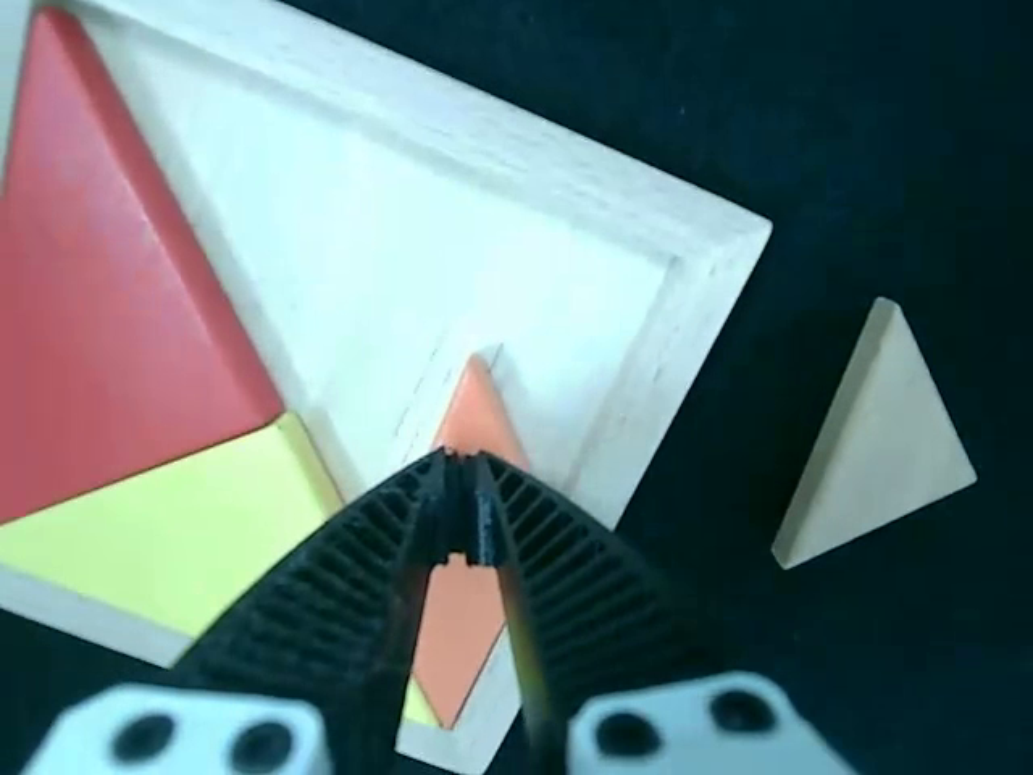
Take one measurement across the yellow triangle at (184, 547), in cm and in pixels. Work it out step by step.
Physical size ~ 5.3 cm
Endpoints: (72, 590), (335, 491)
Apparent size = sqrt((335 - 72)**2 + (590 - 491)**2) = 281 px
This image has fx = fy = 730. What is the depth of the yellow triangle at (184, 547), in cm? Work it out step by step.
Distance = focal length * physical size / apparent size = 730 * 5.3 / 281 = 13.8 cm
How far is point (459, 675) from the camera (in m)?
0.14
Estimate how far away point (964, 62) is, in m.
0.11
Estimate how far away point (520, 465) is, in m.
0.13
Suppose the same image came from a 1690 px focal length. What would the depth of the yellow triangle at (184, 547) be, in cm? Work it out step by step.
Distance = focal length * physical size / apparent size = 1690 * 5.3 / 281 = 31.9 cm
